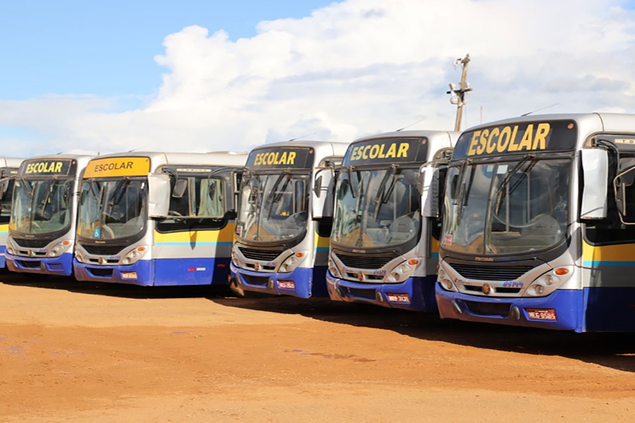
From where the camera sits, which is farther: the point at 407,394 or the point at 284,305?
the point at 284,305

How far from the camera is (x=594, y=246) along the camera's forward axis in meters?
11.8

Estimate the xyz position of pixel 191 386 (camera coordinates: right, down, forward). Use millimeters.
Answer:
(-1275, 1777, 9883)

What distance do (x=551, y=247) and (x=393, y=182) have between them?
363 centimetres

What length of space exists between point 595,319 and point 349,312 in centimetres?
631

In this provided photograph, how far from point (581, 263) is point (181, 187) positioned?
9462mm

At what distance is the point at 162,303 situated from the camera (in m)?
18.8

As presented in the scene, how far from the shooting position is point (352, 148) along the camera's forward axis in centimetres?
1592

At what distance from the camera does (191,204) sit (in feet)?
63.5

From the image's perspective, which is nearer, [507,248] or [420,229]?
[507,248]

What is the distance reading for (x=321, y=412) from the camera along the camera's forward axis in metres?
8.60

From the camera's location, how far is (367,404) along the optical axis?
29.5 feet

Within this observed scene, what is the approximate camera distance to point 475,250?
12.6 meters

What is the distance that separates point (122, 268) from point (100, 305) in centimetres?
99

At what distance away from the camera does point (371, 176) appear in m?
15.3

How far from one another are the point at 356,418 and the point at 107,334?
21.1 feet

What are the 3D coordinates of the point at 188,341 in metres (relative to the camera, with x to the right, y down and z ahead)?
(-1.75, 1.76, 13.26)

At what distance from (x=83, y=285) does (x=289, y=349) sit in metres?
11.6

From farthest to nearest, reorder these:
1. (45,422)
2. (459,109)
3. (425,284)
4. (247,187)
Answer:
(459,109) > (247,187) > (425,284) > (45,422)

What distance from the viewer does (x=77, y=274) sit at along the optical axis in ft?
65.9

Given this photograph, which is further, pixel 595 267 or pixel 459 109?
pixel 459 109

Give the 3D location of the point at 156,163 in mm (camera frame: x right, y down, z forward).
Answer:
(-3162, -941, 19172)

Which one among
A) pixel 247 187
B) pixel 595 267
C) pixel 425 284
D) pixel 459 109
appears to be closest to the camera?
pixel 595 267
